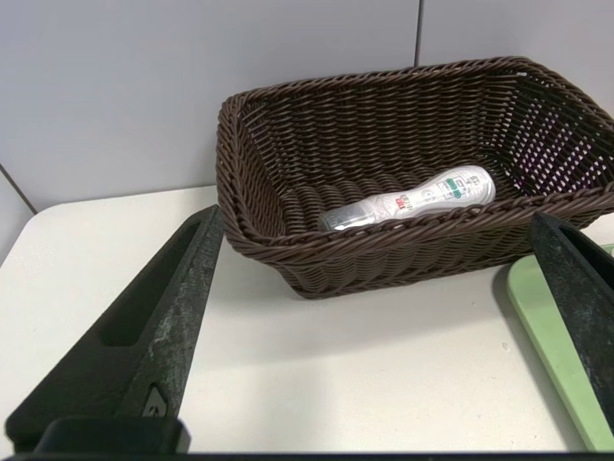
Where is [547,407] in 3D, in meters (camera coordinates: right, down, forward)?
(0.155, 0.114, 0.254)

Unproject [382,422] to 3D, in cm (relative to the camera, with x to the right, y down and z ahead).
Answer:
(4.8, 12.3, 26.1)

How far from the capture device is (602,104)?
0.419m

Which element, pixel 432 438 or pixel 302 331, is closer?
pixel 432 438

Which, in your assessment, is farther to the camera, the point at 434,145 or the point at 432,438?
the point at 434,145

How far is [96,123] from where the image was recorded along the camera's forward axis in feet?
1.283

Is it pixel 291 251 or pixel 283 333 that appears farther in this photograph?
pixel 283 333

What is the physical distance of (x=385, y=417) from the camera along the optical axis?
0.263 meters

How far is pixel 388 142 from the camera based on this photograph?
0.404 m

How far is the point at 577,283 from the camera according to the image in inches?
3.59

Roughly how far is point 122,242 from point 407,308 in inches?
10.67

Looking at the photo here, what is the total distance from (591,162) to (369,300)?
0.205 meters

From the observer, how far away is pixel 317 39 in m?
0.352

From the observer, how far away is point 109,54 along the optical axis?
350mm

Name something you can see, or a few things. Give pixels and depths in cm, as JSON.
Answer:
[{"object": "slim pale tube", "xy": [410, 202], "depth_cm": 32.5}]

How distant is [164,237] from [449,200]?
10.34 inches

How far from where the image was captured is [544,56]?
378 millimetres

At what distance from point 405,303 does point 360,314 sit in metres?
0.037
